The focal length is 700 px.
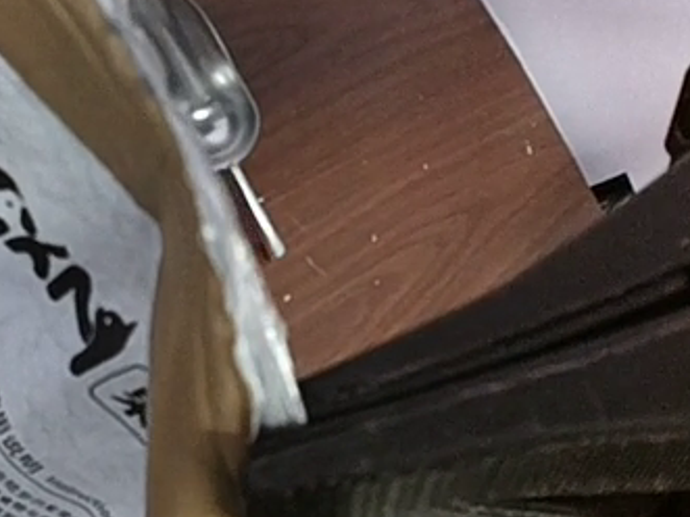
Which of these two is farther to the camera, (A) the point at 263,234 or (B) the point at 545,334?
(A) the point at 263,234

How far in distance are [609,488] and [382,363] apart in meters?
0.029

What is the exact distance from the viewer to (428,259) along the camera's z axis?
0.523 meters

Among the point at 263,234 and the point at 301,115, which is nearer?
the point at 263,234

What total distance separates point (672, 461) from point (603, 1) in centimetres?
68.6

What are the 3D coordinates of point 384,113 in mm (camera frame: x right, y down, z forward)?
(32, -112, 539)

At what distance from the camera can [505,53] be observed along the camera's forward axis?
668mm

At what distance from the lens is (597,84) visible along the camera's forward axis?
69.5 centimetres

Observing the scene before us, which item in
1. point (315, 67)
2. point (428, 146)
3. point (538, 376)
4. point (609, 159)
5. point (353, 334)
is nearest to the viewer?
point (538, 376)

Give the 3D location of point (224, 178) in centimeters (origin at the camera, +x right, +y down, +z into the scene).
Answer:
(-7.4, -4.9, 42.4)

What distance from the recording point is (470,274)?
547 mm

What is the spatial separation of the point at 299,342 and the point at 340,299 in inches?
1.84

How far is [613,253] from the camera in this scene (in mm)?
79

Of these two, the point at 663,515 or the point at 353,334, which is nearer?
the point at 663,515

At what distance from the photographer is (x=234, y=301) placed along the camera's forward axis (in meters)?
0.071

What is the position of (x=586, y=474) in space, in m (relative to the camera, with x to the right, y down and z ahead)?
(0.025, 0.022, 0.067)

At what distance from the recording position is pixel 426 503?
0.237 feet

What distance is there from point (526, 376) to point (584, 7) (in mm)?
687

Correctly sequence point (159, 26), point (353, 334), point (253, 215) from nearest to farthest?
point (159, 26) → point (253, 215) → point (353, 334)

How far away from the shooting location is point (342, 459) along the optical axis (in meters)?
0.072

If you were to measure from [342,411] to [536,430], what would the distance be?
0.022 metres

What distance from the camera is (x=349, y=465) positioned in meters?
0.071

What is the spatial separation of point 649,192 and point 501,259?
1.639ft
